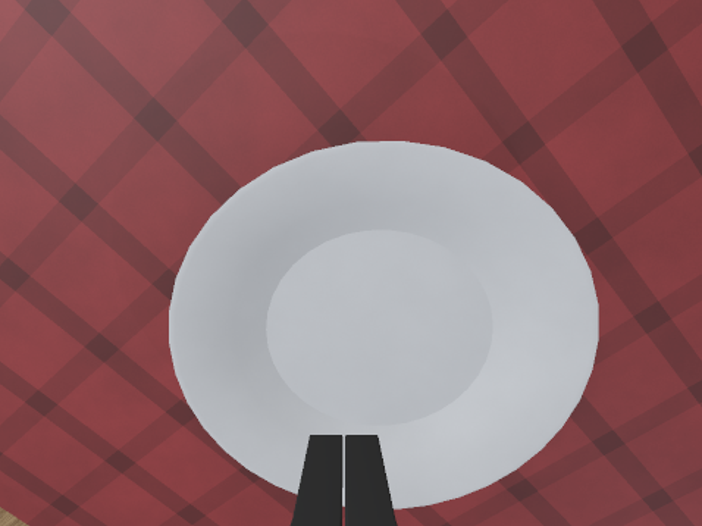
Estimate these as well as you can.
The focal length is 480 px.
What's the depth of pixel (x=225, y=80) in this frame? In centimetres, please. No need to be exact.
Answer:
About 20cm
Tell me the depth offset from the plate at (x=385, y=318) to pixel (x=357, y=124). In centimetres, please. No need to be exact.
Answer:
About -3cm
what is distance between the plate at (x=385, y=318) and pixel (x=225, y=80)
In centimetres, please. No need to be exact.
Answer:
About 13cm
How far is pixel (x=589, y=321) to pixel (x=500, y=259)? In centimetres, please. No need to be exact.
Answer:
About 5cm
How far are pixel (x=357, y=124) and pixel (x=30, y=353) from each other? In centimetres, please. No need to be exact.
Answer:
About 22cm
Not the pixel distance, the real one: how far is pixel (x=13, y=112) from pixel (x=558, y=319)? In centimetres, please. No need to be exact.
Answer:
About 26cm
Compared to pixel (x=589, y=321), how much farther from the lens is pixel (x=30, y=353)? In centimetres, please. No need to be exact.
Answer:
About 4cm
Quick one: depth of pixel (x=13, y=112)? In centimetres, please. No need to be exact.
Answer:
About 21cm
